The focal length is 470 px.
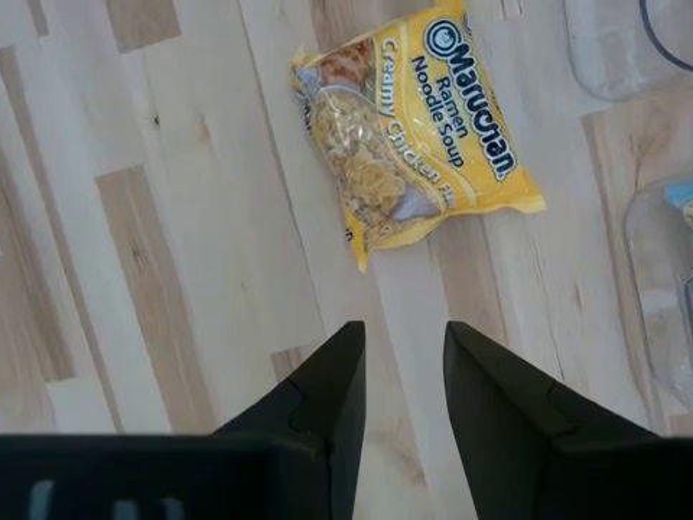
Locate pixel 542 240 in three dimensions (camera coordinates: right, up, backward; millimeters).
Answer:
(132, 13, -310)

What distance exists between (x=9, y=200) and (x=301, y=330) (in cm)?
23.2

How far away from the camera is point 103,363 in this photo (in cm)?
35.2

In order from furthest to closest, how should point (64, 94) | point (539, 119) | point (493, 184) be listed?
point (64, 94)
point (539, 119)
point (493, 184)

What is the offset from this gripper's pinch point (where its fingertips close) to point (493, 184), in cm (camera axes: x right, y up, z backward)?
(7.2, 6.4, -16.3)

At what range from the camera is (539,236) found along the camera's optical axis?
310 millimetres

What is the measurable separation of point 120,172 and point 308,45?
0.158 meters

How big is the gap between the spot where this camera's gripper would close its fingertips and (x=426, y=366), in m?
0.231

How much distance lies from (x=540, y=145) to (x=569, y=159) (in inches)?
0.84

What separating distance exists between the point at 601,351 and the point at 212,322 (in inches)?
10.81

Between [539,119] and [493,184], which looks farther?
[539,119]

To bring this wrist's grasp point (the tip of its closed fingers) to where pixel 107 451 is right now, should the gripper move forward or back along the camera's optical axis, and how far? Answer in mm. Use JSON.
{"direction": "back", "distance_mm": 74}

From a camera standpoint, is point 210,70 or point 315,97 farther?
point 210,70

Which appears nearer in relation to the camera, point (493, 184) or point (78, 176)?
point (493, 184)

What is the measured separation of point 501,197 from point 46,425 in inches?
14.73

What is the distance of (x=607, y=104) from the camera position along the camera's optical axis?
0.969 ft

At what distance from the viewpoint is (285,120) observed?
317 mm

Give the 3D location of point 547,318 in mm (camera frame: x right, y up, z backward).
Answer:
(139, -40, -316)

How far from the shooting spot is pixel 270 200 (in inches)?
12.79

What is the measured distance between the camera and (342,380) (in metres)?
0.073

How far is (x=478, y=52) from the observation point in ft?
0.983

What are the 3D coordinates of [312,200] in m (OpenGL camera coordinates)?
(-0.023, 0.041, -0.322)

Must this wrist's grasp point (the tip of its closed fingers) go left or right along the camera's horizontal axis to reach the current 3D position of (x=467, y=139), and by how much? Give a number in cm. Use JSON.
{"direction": "right", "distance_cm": 5.8}

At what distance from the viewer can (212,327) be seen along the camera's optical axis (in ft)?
1.117

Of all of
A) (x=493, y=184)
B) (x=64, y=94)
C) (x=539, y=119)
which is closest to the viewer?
(x=493, y=184)

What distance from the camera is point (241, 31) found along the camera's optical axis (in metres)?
0.313

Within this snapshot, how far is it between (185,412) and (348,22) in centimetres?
29.9
